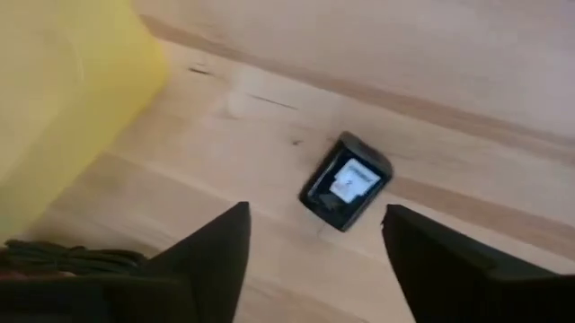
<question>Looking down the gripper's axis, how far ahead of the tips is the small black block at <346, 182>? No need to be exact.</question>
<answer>2 inches</answer>
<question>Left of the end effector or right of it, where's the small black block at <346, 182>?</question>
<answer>Right</answer>
